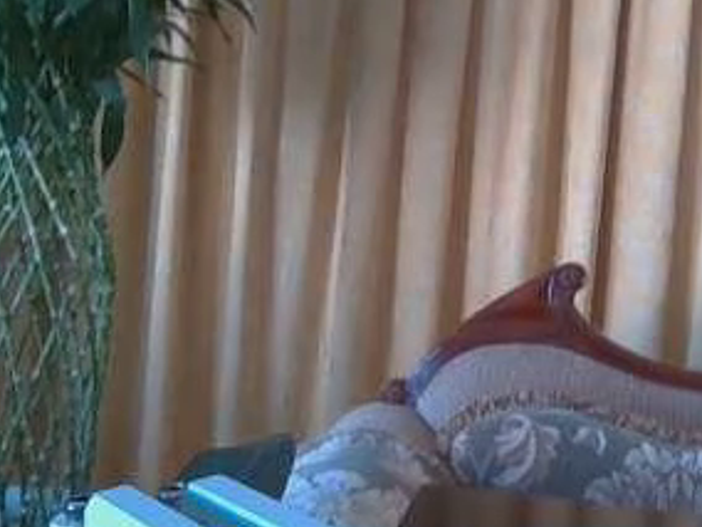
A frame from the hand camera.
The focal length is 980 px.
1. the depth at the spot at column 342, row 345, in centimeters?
It's about 254.8 cm away.
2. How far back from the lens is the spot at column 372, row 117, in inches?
Close to 97.2 in.
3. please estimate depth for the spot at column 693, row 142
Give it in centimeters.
It's roughly 228.3 cm from the lens.
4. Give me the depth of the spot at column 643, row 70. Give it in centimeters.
Its depth is about 229.5 cm.
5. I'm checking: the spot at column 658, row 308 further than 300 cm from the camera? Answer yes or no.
No.
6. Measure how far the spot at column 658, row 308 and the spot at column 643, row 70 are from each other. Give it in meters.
Around 0.583 m, point to point.
